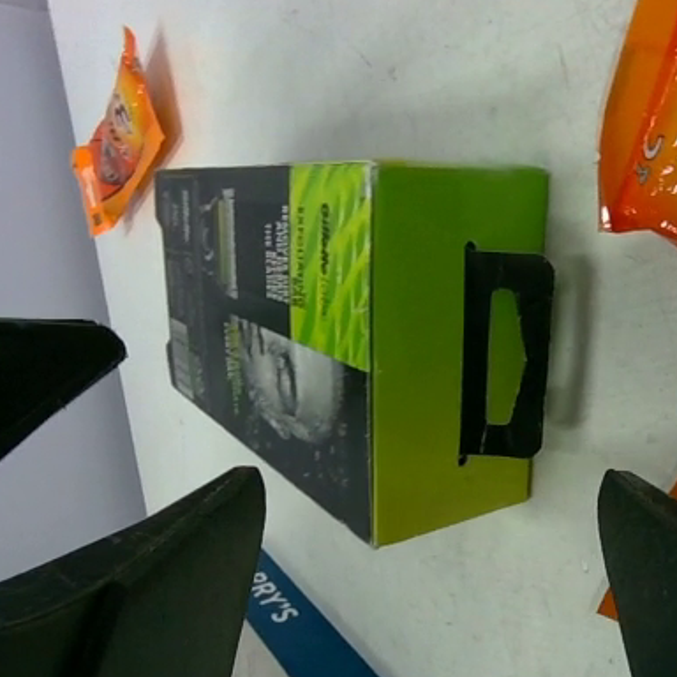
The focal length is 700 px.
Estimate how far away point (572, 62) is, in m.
0.172
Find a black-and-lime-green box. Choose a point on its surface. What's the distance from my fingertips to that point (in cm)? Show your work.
Where the fingertips would meet: pixel (418, 474), depth ~ 14.9 cm
Black-and-lime-green box: pixel (358, 305), depth ~ 16.6 cm
Ahead = object depth - fingertip depth = 16.6 - 14.9 = 1.7 cm
Right of the fingertips ~ -1.5 cm
Down from the fingertips ~ -3.8 cm
Total distance = sqrt(ahead**2 + right**2 + down**2) = sqrt(1.7**2 + (-1.5)**2 + (-3.8)**2) = 4.4 cm
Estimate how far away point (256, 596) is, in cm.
36.3
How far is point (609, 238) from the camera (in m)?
0.171
